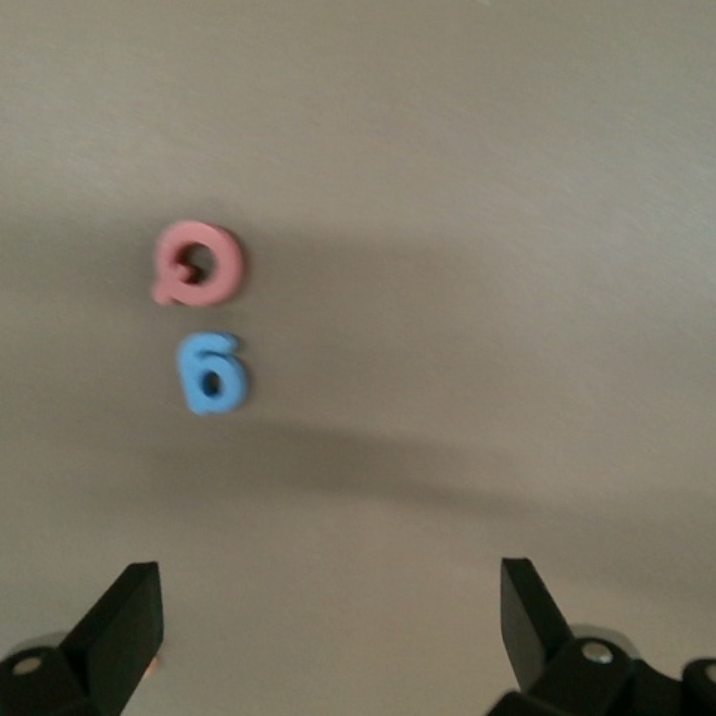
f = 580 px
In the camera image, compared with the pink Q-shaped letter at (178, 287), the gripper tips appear lower.
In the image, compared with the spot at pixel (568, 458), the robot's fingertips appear lower.
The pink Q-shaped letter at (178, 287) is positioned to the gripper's left.
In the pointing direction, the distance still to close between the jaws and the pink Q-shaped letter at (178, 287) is 7.4 centimeters.
